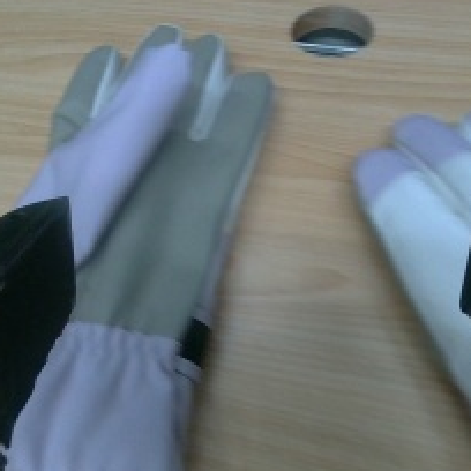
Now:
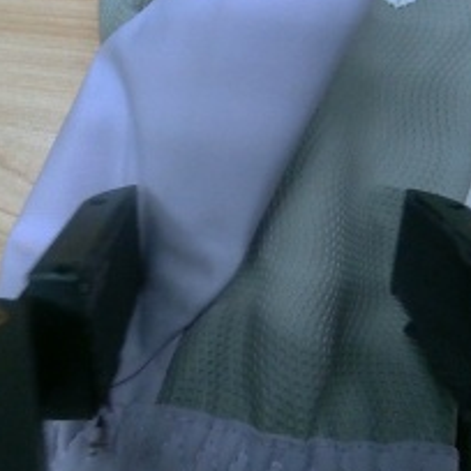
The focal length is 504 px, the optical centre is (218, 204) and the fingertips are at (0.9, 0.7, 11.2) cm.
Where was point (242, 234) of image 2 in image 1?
[91, 236]
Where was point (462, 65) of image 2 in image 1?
[223, 166]
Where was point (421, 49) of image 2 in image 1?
[203, 159]
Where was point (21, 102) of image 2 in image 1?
[7, 192]
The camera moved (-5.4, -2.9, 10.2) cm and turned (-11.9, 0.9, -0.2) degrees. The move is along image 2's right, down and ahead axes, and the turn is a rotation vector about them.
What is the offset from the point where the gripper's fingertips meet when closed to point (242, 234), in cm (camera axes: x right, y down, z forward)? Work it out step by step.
Match in image 1: (91, 236)
Lens distortion: small
Without the rotation = (91, 236) rotated by (11.9, -0.9, 0.2) degrees = (81, 130)
Disparity in x = 81 - 242 = -161 px
Pixels from centre = 81 - 218 = -137 px
Depth = (focal length * move right - pixels from centre * move ahead) / disparity = (504 * (-5.4) - (-137) * 10.2) / (-161) = (-2721.6 - (-1397.4)) / (-161) = -1324.2 / (-161) = 8.2 cm
Right of the camera = (x - centre x) * depth / focal length = (242 - 218) * 8.2 / 504 = 0.4 cm
Down from the camera = (y - centre y) * depth / focal length = (234 - 204) * 8.2 / 504 = 0.5 cm
Offset = (right, down, depth) - fingertips = (0.4, 0.5, 8.2) - (0.9, 0.7, 11.2) = (-0.5, -0.2, -3.0) cm
Would the fingertips close on that exact spot? maybe
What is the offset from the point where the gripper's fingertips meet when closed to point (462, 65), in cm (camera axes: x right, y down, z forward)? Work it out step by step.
Match in image 1: (223, 166)
Lens distortion: small
Without the rotation = (223, 166) rotated by (11.9, -0.9, 0.2) degrees = (215, 57)
Disparity in x = 215 - 462 = -247 px
Pixels from centre = 215 - 218 = -3 px
Depth = (focal length * move right - pixels from centre * move ahead) / disparity = (504 * (-5.4) - (-3) * 10.2) / (-247) = (-2721.6 - (-30.6)) / (-247) = -2691 / (-247) = 10.9 cm
Right of the camera = (x - centre x) * depth / focal length = (462 - 218) * 10.9 / 504 = 5.3 cm
Down from the camera = (y - centre y) * depth / focal length = (65 - 204) * 10.9 / 504 = -3.0 cm
Offset = (right, down, depth) - fingertips = (5.3, -3.0, 10.9) - (0.9, 0.7, 11.2) = (4.4, -3.7, -0.3) cm
Would the fingertips close on that exact spot? no
